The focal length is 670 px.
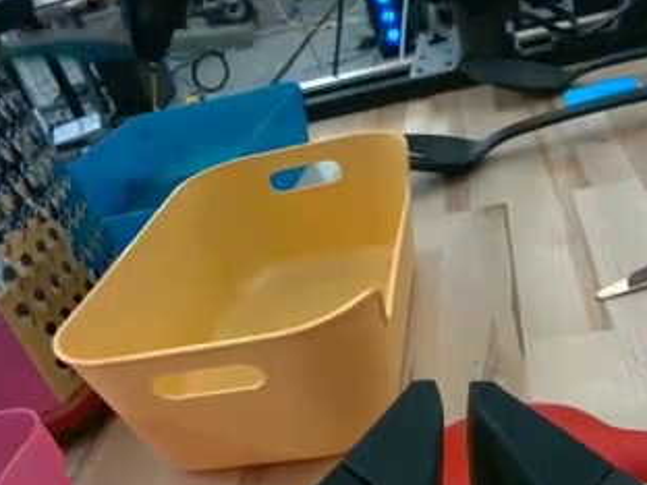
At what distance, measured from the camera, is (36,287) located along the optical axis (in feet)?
1.188

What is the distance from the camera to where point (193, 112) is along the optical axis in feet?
1.994

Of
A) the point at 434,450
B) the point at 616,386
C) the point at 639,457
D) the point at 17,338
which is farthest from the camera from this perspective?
the point at 17,338

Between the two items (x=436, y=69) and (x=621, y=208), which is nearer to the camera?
(x=621, y=208)

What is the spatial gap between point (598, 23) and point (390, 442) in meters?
0.660

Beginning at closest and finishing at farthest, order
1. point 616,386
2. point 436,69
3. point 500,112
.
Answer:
1. point 616,386
2. point 500,112
3. point 436,69

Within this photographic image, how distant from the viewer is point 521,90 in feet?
1.936

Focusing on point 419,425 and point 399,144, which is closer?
point 419,425

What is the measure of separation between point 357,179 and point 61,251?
0.572 feet

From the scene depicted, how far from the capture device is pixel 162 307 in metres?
0.355

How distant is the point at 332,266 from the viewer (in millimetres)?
433

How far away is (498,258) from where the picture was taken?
0.395 metres

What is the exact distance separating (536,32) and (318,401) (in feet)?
1.699

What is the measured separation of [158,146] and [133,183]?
40 millimetres

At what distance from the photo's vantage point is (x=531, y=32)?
66.6 cm

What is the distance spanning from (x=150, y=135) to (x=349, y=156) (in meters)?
0.268

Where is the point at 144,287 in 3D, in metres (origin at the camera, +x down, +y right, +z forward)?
(0.023, -0.088, 0.345)

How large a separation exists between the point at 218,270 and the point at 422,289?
5.00 inches

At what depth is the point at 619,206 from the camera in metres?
0.399

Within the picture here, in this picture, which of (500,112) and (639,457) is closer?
(639,457)

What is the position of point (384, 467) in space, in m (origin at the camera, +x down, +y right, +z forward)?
(0.025, 0.007, 0.072)

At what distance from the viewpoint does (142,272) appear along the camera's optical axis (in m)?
0.347

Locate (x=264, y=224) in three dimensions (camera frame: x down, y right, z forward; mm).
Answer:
(-11, -37, 442)
